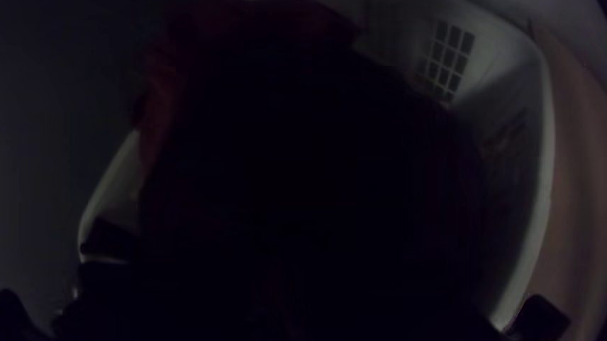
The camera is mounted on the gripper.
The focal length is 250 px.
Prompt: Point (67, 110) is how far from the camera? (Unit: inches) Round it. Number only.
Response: 11

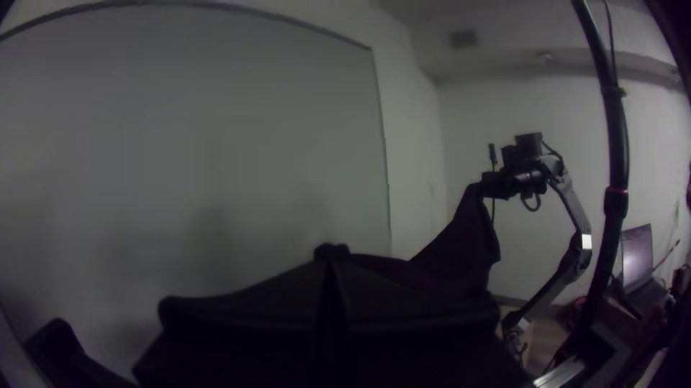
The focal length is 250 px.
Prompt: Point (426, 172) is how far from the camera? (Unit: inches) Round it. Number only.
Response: 67

